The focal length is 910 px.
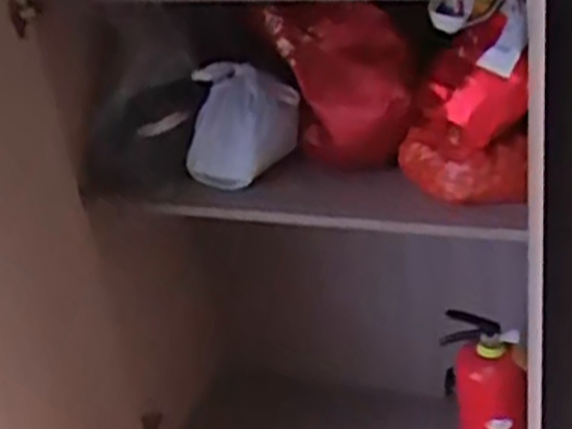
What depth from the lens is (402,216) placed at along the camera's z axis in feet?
4.494

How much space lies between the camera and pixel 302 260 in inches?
58.85

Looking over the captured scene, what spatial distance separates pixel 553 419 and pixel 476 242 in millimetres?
296

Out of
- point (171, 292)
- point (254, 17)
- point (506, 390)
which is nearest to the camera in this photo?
point (254, 17)

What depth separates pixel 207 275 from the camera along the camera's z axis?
1.622 m

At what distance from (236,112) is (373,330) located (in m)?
0.507

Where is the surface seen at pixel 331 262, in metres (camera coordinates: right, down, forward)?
(0.073, 0.076, 1.464)

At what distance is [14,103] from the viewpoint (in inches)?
54.50

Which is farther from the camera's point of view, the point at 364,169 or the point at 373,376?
the point at 373,376

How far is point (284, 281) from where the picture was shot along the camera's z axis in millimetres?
1589

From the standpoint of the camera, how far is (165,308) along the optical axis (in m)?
1.735

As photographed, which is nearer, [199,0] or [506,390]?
[199,0]

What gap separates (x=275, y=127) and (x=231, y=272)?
0.344 m

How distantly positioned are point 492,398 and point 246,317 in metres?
0.492

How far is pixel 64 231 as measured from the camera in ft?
5.105

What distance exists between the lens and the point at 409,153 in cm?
132.8

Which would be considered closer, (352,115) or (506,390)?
(352,115)

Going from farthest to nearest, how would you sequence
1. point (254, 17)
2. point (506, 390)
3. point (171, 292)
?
point (171, 292) → point (506, 390) → point (254, 17)

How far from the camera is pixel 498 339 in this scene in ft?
4.912

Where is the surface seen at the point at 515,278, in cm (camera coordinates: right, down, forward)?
(34.4, 9.6, 135.3)

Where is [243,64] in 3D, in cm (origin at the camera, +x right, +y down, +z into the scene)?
(-6.2, -22.1, 135.4)

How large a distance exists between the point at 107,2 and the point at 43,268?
21.55 inches

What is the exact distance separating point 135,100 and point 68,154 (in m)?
0.135
